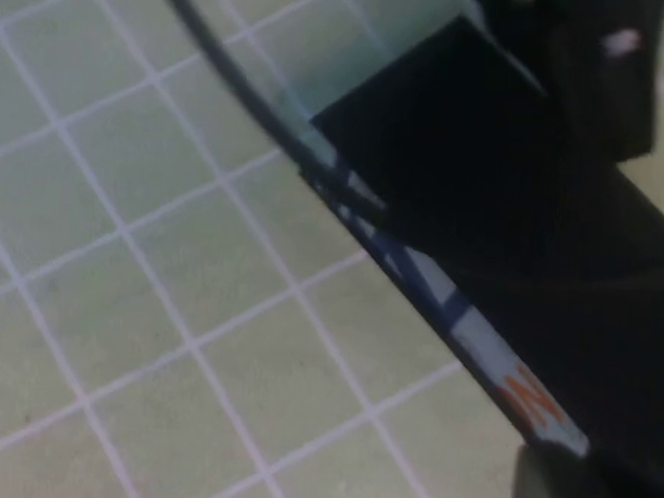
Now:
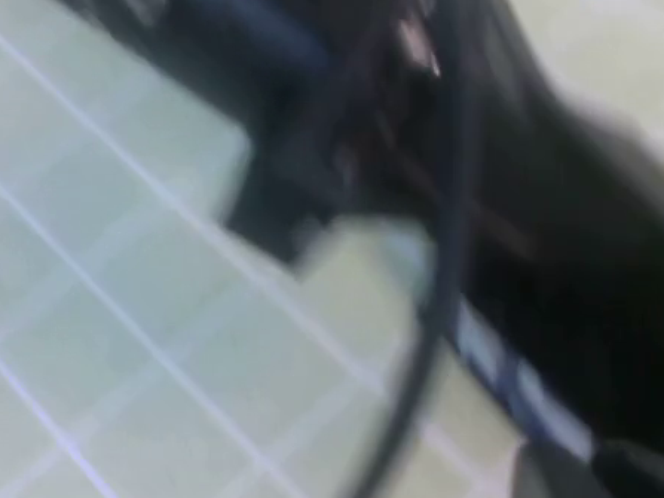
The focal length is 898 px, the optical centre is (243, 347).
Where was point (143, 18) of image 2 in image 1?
moved
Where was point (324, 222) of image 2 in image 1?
moved
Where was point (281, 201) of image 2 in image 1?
moved
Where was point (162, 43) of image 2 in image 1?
moved
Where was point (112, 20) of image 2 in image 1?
moved
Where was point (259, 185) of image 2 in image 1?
moved
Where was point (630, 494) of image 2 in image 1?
on the gripper
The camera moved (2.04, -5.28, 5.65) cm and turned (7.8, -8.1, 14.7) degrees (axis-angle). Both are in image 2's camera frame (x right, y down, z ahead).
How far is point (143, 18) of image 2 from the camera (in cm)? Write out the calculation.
Match in image 1: it moved, so can't triangulate
Depth ≈ 18.4 cm
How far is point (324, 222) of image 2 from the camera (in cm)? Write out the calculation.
Match in image 1: it moved, so can't triangulate
Depth ≈ 19.2 cm
